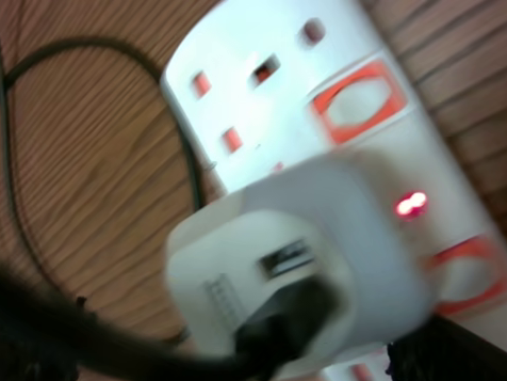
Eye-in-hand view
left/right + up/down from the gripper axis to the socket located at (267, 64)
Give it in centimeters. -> It's 0.7 cm right and 6.2 cm up.
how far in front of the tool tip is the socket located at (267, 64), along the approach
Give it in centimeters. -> Roughly 3.8 cm ahead of the tips.
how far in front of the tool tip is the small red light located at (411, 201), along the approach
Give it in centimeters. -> Roughly 1.2 cm ahead of the tips.
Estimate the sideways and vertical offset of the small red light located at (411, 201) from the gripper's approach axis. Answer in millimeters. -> Go 45 mm right and 30 mm up.
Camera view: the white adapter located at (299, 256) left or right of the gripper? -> Right, as far as I can tell.
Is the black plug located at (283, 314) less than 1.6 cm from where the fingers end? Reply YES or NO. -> NO
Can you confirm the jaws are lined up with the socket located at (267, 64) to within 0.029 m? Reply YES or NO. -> NO
